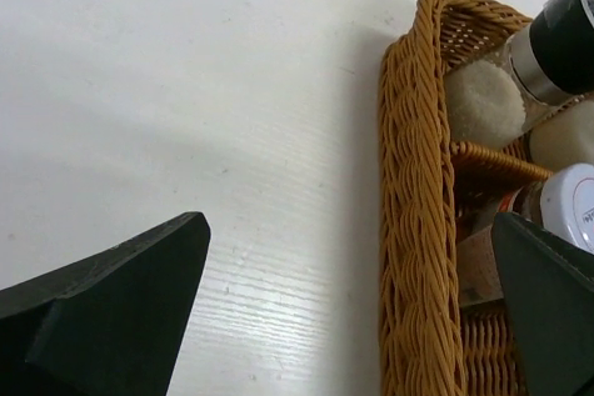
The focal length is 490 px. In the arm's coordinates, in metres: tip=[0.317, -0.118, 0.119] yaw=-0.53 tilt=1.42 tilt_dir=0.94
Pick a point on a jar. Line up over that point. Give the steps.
Jar: pixel (579, 205)
Where the gripper would land: (236, 299)
Error right in the image: about 0.120 m
Error up in the image: about 0.033 m
Image right, in the arm's axes = (cos(yaw), sin(yaw)) = (cos(-0.53), sin(-0.53)) = (0.863, -0.506)
Image up, in the arm's axes = (-sin(yaw), cos(yaw)) = (0.506, 0.863)
Move = error right * image right + error up * image up = 0.120 * (0.863, -0.506) + 0.033 * (0.506, 0.863) = (0.120, -0.032) m
New position = tip + move = (0.317, -0.118) + (0.120, -0.032) = (0.437, -0.150) m
Length of the move = sqrt(0.120^2 + (-0.032)^2) = 0.124 m
Already lined up (within 0.02 m)? 0.124 >= 0.02, so no
